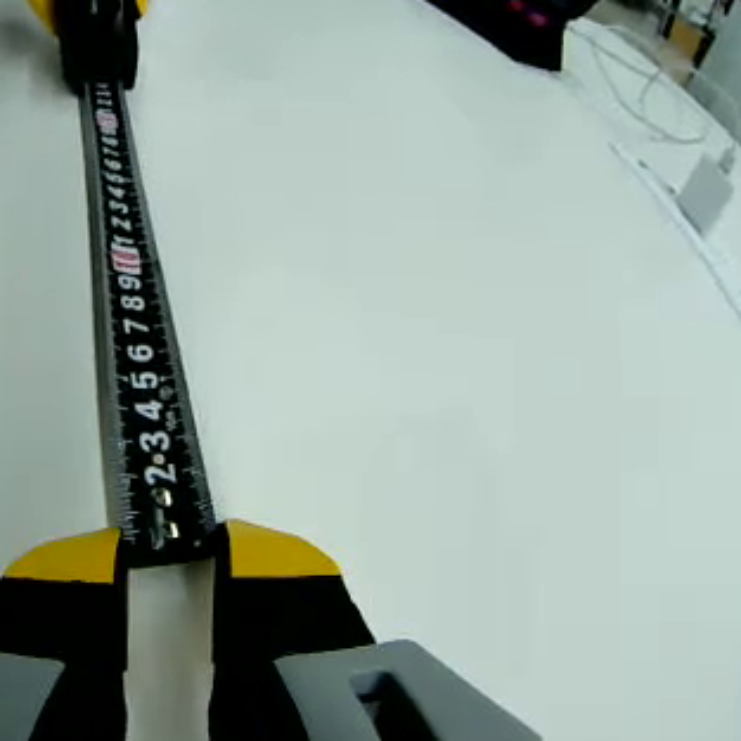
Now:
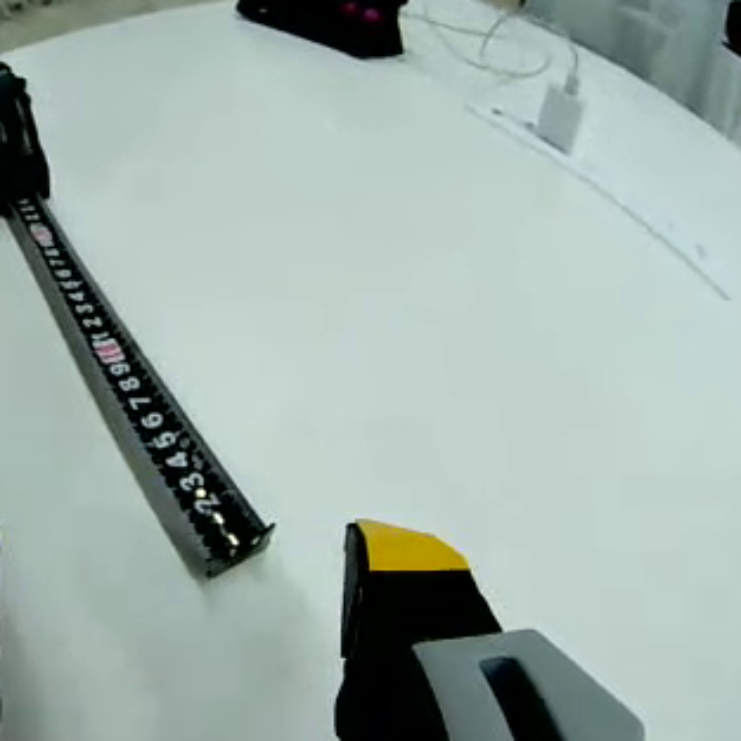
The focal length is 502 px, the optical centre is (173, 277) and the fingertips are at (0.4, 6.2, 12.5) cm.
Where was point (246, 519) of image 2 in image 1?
[198, 511]
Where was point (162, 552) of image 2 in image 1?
[92, 512]
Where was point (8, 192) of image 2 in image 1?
[88, 72]
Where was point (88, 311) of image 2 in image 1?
[122, 210]
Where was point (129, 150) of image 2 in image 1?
[237, 67]
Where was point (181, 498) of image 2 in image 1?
[131, 457]
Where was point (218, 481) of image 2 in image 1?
[185, 453]
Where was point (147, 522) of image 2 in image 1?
[91, 474]
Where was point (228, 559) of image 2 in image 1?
[151, 555]
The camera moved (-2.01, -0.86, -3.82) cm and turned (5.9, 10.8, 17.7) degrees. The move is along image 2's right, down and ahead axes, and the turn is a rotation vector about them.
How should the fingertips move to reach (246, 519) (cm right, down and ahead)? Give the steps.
In image 1: (198, 511)
Lens distortion: noticeable, but triangulation still works here
With the camera's turn undone = (198, 511) rotated by (-5.9, -10.8, -17.7) degrees = (185, 570)
Parallax in x = 185 - 246 = -61 px
Pixels from centre = 185 - 173 = 12 px
Depth = (focal length · move right - pixels from centre · move ahead) / parallax = (502 · (-2.01) - 12 · (-3.82)) / (-61) = (-1009.02 - (-45.84)) / (-61) = -963.18 / (-61) = 15.8 cm
Right of the camera ≈ 2.5 cm
Down from the camera ≈ 8.3 cm
From the fingertips = (right, down, depth) - fingertips = (2.5, 8.3, 15.8) - (0.4, 6.2, 12.5) = (2.1, 2.1, 3.3) cm
If I closed now, would that point be between the fingertips? no
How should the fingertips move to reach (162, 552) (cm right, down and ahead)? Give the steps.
In image 1: (92, 512)
Lens distortion: noticeable, but triangulation still works here
With the camera's turn undone = (92, 512) rotated by (-5.9, -10.8, -17.7) degrees = (77, 619)
Parallax in x = 77 - 162 = -85 px
Pixels from centre = 77 - 173 = -96 px
Depth = (focal length · move right - pixels from centre · move ahead) / parallax = (502 · (-2.01) - (-96) · (-3.82)) / (-85) = (-1009.02 - 366.72) / (-85) = -1375.74 / (-85) = 16.2 cm
Right of the camera ≈ -0.4 cm
Down from the camera ≈ 9.9 cm
From the fingertips = (right, down, depth) - fingertips = (-0.4, 9.9, 16.2) - (0.4, 6.2, 12.5) = (-0.8, 3.7, 3.7) cm
If I closed now, would that point be between the fingertips? no
